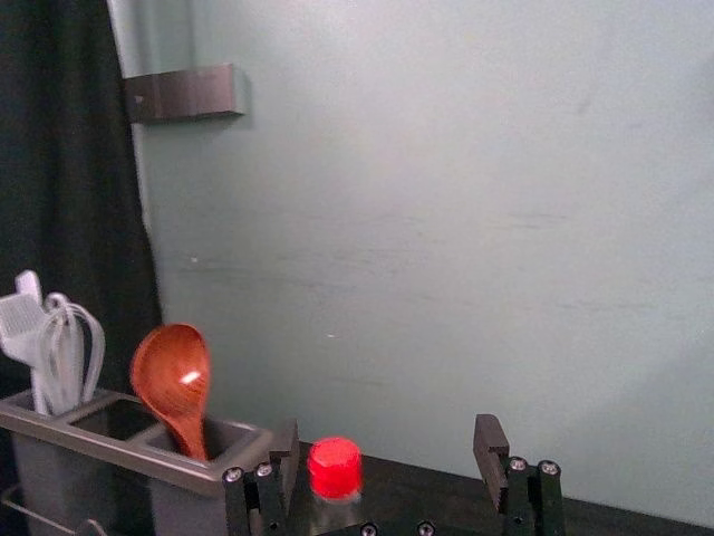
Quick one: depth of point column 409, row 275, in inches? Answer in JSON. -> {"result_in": 31.5}
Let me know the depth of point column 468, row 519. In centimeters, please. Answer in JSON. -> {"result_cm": 43.8}
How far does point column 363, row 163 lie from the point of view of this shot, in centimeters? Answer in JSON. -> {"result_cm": 79.2}
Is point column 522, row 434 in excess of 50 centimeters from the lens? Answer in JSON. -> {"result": true}
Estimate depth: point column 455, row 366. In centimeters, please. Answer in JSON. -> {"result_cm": 80.3}
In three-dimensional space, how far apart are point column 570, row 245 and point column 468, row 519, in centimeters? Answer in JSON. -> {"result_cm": 44.8}
